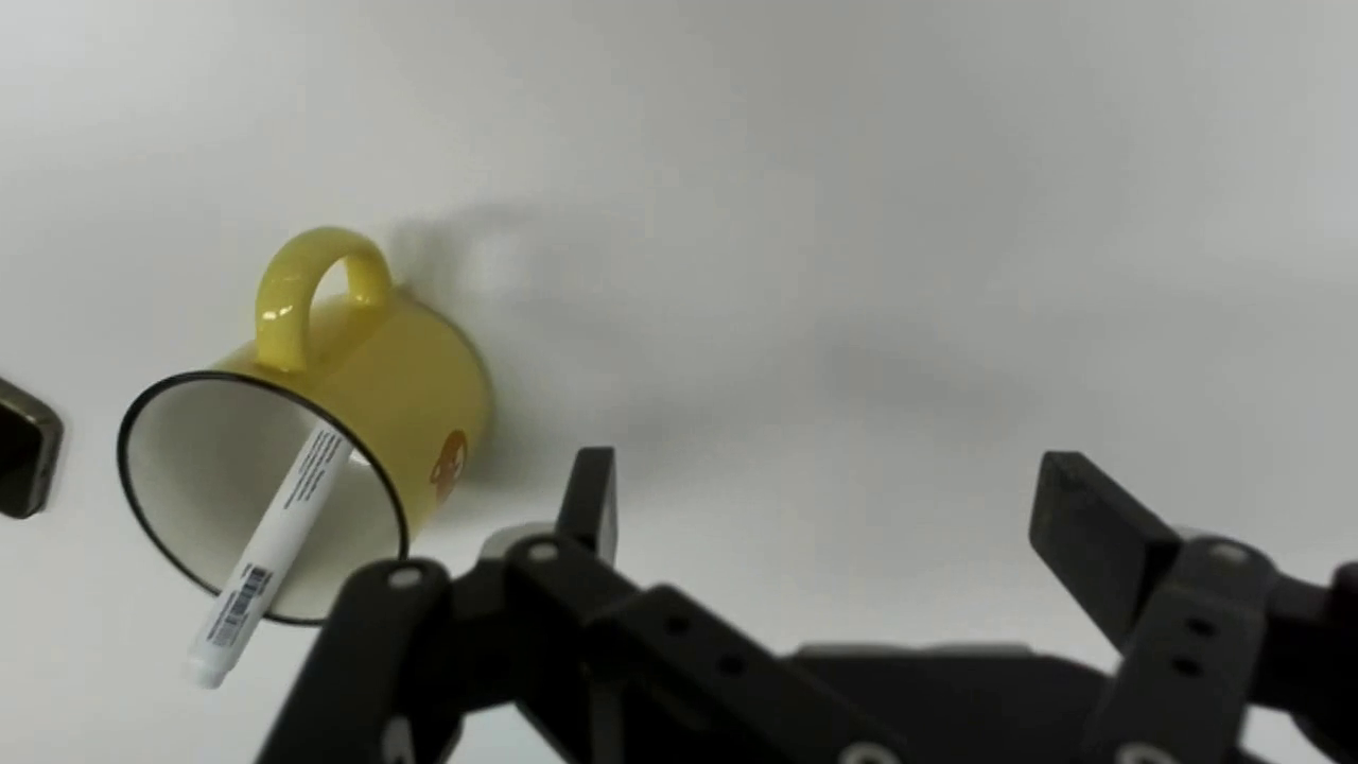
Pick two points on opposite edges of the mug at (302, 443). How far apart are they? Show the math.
Physical size ≈ 12.0 cm
Opposite edges: (180, 571), (431, 311)
Size in the image = sqrt((431 - 180)^2 + (571 - 311)^2) = 361 px
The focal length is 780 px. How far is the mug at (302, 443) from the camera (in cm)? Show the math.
Distance = focal length * physical size / size in the image = 780 * 12.0 / 361 = 25.9 cm
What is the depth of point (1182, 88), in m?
0.225
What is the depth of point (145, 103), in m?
0.275
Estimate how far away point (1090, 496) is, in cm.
13.9
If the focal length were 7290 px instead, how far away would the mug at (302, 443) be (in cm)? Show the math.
Distance = focal length * physical size / size in the image = 7290 * 12.0 / 361 = 242.3 cm
